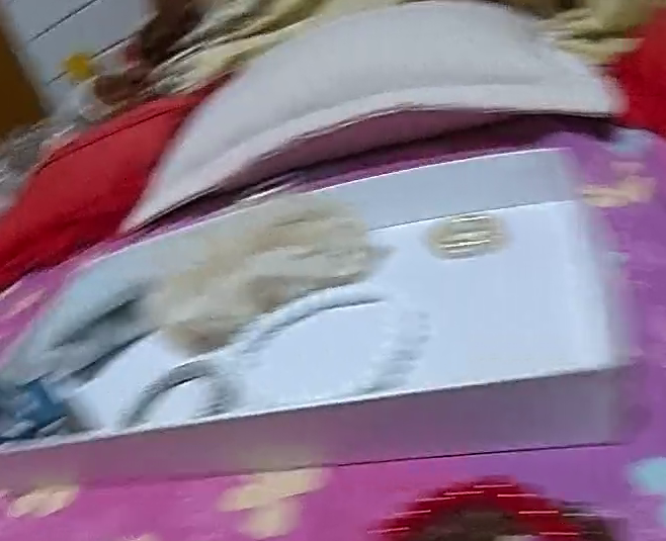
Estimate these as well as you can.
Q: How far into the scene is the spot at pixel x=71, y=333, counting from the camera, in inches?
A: 13.2 inches.
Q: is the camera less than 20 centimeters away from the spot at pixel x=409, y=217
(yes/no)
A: No.
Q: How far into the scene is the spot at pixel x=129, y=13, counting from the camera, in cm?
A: 124.7 centimeters.
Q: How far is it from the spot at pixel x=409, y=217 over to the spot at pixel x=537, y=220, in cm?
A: 7.9 centimeters.
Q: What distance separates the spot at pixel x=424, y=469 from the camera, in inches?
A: 7.8 inches.
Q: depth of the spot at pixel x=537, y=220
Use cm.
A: 33.7 centimeters.
